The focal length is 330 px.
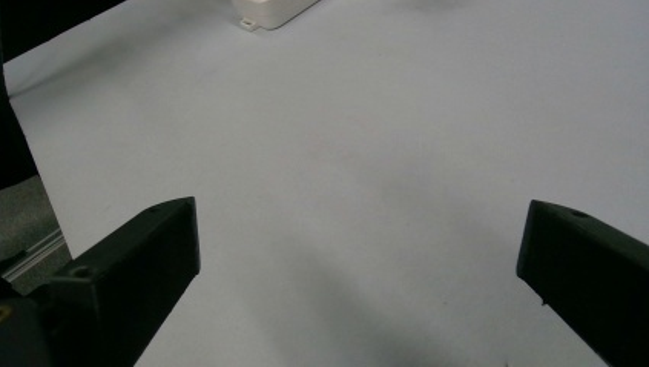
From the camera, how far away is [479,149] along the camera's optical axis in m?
0.184

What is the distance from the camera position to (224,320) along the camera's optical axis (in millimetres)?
163

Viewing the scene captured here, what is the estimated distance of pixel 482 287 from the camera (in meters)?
0.142

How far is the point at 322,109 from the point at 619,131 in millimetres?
167

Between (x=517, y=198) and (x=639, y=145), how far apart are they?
64mm

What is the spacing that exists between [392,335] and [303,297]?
1.75 inches

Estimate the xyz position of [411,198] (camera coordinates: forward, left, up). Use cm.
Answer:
(17.6, -4.6, -0.8)

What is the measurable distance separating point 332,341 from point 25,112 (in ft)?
1.309

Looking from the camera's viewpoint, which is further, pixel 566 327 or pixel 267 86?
pixel 267 86

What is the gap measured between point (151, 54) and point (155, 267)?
360 millimetres

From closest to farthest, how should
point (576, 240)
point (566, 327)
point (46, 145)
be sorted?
point (576, 240) < point (566, 327) < point (46, 145)

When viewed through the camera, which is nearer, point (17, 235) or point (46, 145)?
point (46, 145)

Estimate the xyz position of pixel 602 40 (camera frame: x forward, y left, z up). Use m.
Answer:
(0.207, -0.173, 0.089)

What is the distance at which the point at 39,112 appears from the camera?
338mm

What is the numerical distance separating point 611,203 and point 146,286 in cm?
18.4

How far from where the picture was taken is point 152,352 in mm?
162

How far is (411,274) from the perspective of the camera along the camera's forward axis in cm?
15.3

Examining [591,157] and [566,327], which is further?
[591,157]

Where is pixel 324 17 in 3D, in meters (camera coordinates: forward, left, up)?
(0.311, 0.000, 0.155)

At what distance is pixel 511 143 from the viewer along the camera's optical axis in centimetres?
18.0

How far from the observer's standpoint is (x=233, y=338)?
15.6 cm

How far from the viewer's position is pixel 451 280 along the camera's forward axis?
0.147 meters

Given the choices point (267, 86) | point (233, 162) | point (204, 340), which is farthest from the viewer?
point (267, 86)
